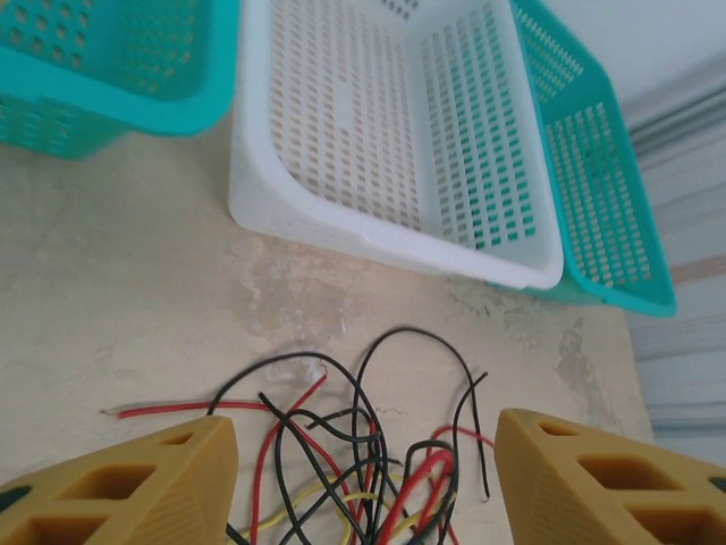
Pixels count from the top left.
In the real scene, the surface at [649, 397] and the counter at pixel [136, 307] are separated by 30 inches, point to point.
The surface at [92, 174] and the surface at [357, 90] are 9 inches apart.
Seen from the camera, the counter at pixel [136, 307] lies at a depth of 9 inches.
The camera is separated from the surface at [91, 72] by 10 inches.
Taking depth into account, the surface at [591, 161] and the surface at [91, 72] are 23 inches apart.
